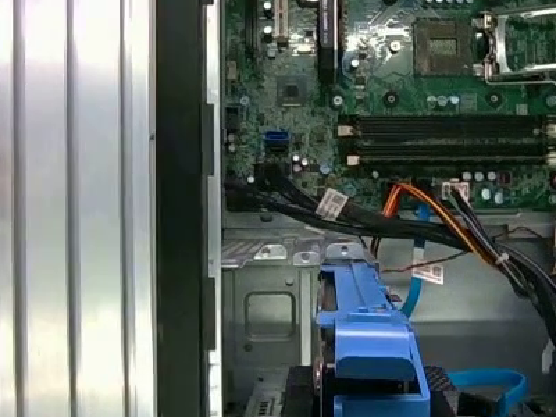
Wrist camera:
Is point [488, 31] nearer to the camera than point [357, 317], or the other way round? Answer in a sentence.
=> It's point [357, 317].
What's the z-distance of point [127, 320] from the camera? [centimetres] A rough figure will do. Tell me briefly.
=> Somewhere near 42 centimetres.
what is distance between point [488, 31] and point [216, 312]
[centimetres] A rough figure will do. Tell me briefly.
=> 28 centimetres or so.
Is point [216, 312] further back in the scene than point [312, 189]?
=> no
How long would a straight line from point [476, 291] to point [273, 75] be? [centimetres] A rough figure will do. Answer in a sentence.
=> I get 22 centimetres.
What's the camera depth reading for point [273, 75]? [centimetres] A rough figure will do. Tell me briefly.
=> Approximately 39 centimetres.
